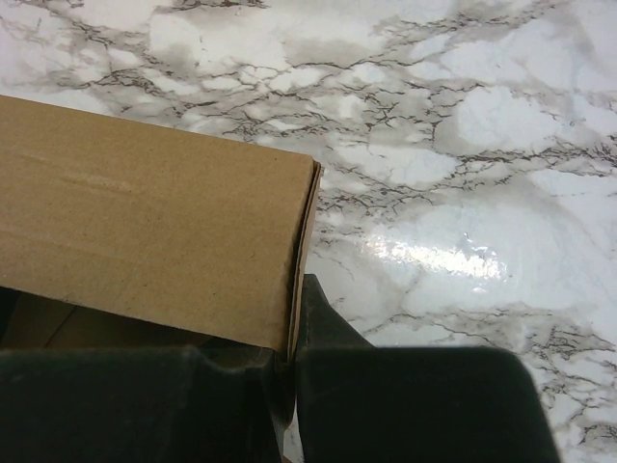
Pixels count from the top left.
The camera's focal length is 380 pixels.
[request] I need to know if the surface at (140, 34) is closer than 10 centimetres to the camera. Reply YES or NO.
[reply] NO
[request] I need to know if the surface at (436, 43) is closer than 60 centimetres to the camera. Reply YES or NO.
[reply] YES
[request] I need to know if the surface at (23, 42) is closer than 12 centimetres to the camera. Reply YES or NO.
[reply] NO
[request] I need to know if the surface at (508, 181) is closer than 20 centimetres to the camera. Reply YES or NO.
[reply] NO
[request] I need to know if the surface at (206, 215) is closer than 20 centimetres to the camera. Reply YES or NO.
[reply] YES
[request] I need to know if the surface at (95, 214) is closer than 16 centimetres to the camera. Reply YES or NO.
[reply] YES
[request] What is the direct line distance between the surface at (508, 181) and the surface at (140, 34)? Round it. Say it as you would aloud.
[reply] Twenty-six centimetres
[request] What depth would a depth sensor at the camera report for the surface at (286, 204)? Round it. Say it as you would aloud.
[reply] Ten centimetres
